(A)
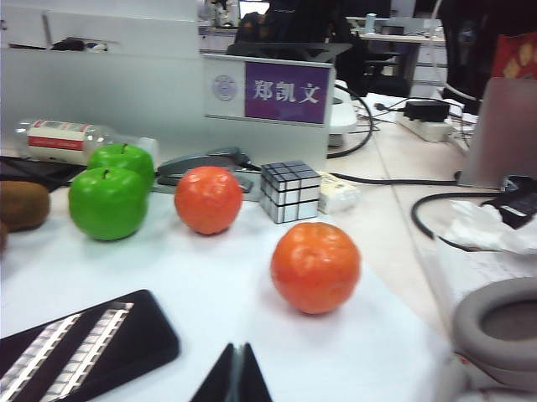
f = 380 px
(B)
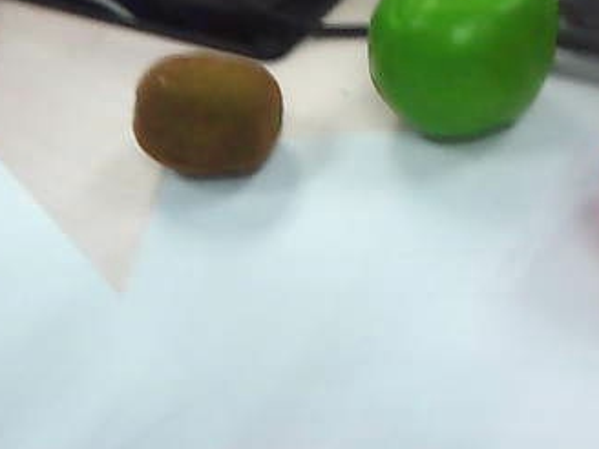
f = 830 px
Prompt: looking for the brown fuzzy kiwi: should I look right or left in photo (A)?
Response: Left

